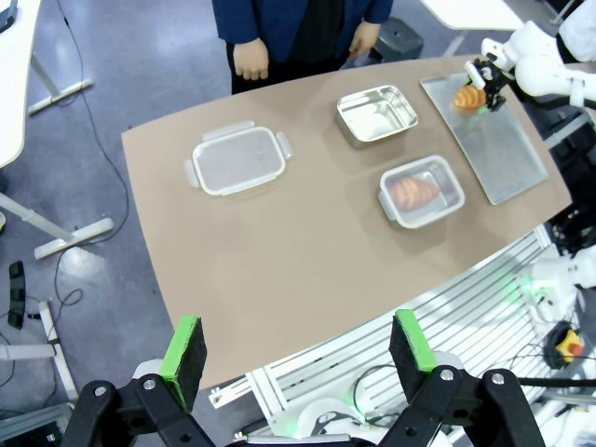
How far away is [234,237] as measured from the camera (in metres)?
0.67

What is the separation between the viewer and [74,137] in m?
1.60

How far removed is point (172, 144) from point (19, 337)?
4.938 ft

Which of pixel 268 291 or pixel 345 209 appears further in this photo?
pixel 345 209

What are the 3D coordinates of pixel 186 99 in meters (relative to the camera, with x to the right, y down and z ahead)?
(-0.628, -0.732, 1.748)

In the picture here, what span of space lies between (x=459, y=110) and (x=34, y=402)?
7.291ft

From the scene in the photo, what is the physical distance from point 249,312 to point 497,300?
2.363ft

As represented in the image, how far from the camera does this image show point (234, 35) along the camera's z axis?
2.303ft

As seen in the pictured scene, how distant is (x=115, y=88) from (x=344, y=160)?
168.9cm

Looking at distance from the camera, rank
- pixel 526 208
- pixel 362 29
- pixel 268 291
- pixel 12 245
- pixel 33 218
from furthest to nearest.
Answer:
1. pixel 12 245
2. pixel 33 218
3. pixel 362 29
4. pixel 526 208
5. pixel 268 291

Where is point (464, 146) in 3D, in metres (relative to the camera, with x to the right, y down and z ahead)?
(0.451, -0.222, 0.823)

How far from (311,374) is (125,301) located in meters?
1.09

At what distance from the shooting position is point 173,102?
1.73 meters

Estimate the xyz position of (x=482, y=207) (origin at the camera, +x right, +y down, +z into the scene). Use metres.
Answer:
(0.475, -0.055, 0.778)

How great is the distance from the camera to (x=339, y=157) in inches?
29.82

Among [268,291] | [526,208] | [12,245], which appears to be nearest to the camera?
[268,291]

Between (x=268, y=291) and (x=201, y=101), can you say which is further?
(x=201, y=101)

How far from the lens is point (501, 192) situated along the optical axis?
0.80 meters

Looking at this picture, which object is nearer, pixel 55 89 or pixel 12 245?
pixel 12 245

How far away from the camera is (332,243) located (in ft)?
2.29

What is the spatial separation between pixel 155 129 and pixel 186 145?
92 mm

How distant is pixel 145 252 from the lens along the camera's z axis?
1502 mm

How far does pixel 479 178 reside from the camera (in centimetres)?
79.6
